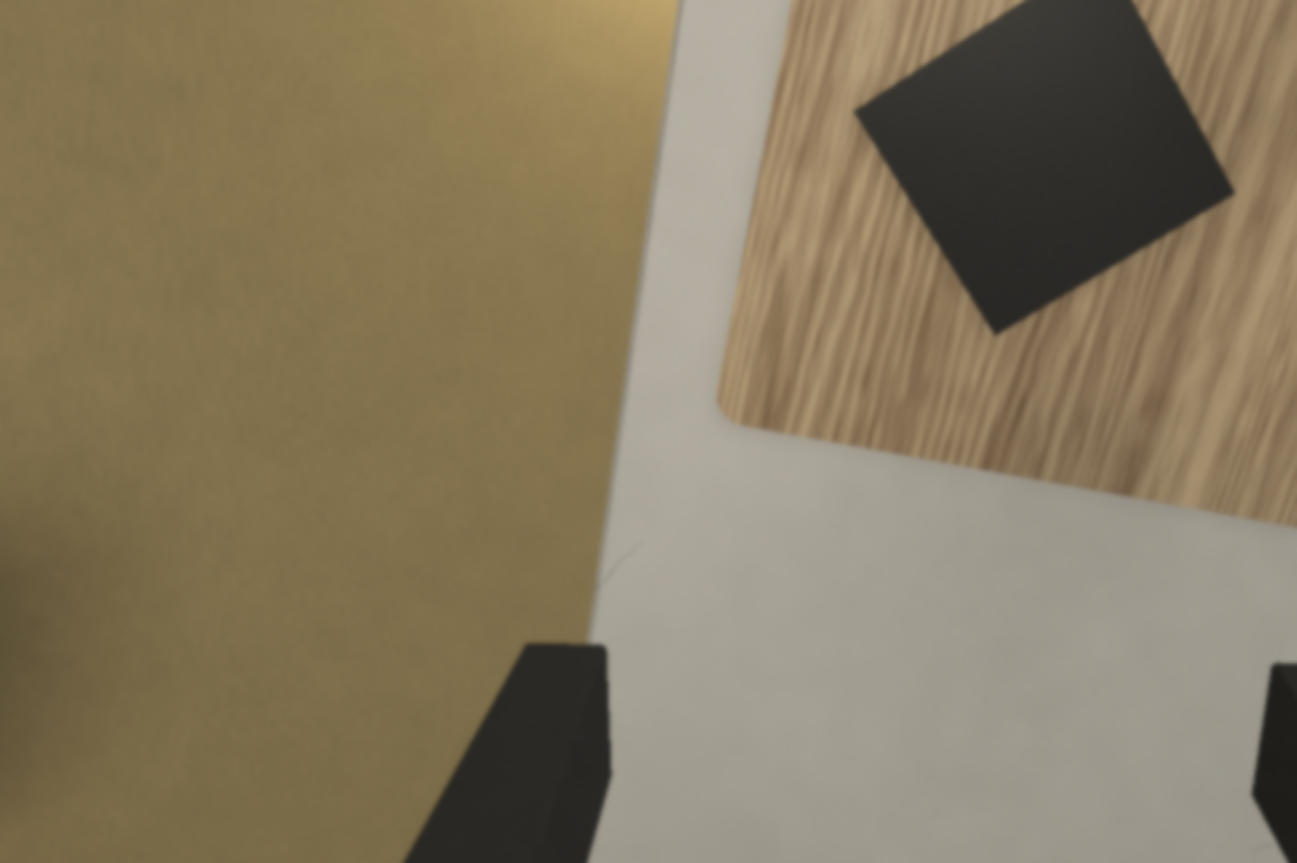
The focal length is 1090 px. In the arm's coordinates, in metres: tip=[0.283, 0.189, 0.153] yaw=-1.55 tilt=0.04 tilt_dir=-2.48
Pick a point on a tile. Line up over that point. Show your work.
Tile: pixel (1046, 144)
Spot straight below the gripper: (845, 226)
Offset right in the picture ≈ 0.063 m
Offset up in the picture ≈ 0.028 m
Picture right, in the arm's axes = (cos(yaw), sin(yaw)) = (cos(-1.55), sin(-1.55)) = (0.021, -1.000)
Picture up, in the arm's axes = (-sin(yaw), cos(yaw)) = (1.000, 0.021)
Move = offset right × picture right + offset up × picture up = 0.063 × (0.021, -1.000) + 0.028 × (1.000, 0.021) = (0.029, -0.062) m
New position = tip + move = (0.283, 0.189) + (0.029, -0.062) = (0.312, 0.127) m
Distance to move = √(0.029² + (-0.062)²) = 0.068 m
Lined up before the move (within 0.02 m)? 0.068 ≥ 0.02, so no
